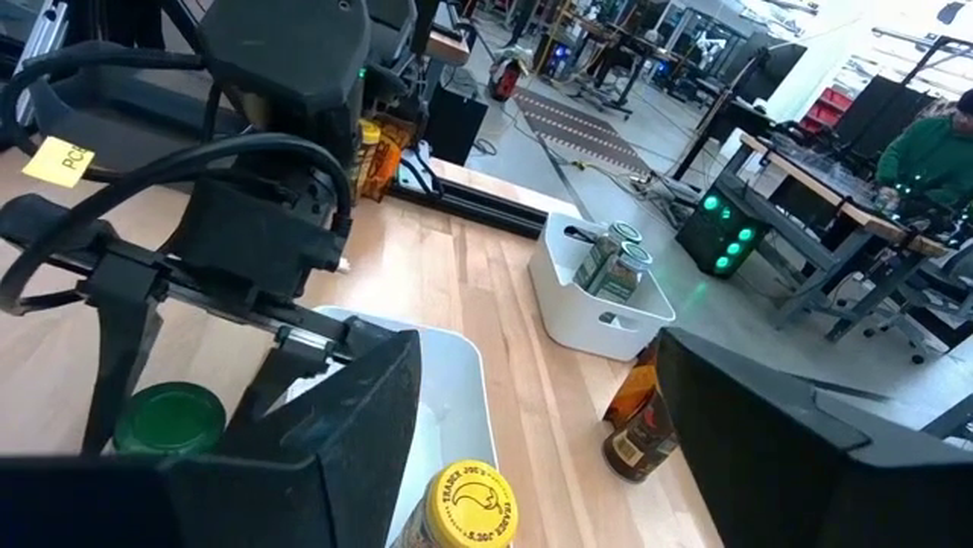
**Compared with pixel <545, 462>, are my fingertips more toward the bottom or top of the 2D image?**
The fingertips are nearer the top of the 2D image than pixel <545, 462>.

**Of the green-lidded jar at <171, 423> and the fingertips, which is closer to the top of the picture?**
The fingertips are closer to the top edge than the green-lidded jar at <171, 423>.

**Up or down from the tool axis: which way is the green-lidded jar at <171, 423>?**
To aim directly at the green-lidded jar at <171, 423>, the end effector must shift, in its own frame, down.

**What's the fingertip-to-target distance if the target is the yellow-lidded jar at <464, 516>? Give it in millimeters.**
The straight-line distance between the gripper tips and the yellow-lidded jar at <464, 516> is 171mm.

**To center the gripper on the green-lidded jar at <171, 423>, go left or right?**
Horizontally, the green-lidded jar at <171, 423> is offset from the gripper to the left.

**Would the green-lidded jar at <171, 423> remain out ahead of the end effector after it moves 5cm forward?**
yes

